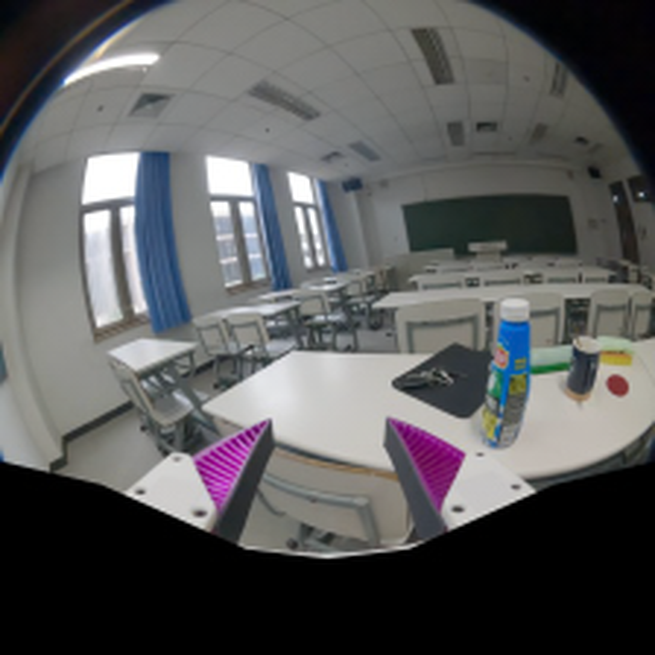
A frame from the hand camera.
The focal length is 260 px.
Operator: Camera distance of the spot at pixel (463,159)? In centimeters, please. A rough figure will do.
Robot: Around 433cm
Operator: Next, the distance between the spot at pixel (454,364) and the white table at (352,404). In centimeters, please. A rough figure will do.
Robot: Around 27cm
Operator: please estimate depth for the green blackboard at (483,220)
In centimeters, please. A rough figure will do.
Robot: Around 460cm
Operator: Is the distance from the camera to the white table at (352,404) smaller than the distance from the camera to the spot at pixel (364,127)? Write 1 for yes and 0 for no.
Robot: 1
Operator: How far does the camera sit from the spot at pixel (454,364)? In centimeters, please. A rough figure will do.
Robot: Around 56cm
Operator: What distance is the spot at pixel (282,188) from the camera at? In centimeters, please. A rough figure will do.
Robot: Around 428cm
